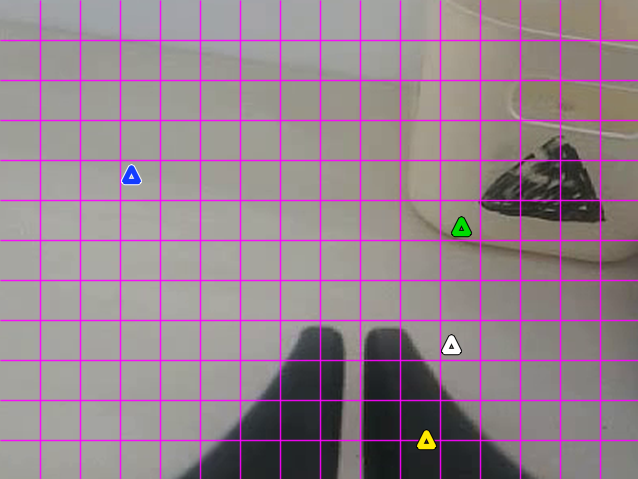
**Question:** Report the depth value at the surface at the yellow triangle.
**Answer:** Looking through the camera, the surface at the yellow triangle is about 3.2 inches away.

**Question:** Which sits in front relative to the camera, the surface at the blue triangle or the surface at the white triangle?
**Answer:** Between the surface at the white triangle and the surface at the blue triangle, the nearer to the camera turns out to be the surface at the white triangle.

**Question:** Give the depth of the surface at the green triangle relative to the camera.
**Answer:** The camera sees the surface at the green triangle at a depth of 16.2 inches.

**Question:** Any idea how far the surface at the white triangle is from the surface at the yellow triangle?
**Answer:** Taking depth into account, the surface at the white triangle and the surface at the yellow triangle are 10.9 inches apart.

